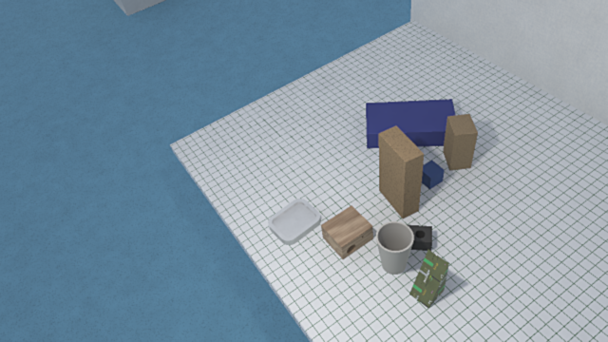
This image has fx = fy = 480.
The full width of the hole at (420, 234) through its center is 1.9 centimeters.
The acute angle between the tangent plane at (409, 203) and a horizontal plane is 90 degrees.
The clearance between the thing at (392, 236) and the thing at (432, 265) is 2.8 centimeters.
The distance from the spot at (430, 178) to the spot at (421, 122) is 16.0 centimeters.
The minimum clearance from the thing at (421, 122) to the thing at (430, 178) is 7.5 centimeters.
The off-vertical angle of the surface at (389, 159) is 0 degrees.
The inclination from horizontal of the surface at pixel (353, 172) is 0 degrees.
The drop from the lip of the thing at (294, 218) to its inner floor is 0.8 centimeters.
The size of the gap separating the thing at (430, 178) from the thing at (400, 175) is 4.8 centimeters.
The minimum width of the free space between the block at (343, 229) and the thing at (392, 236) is 3.9 centimeters.
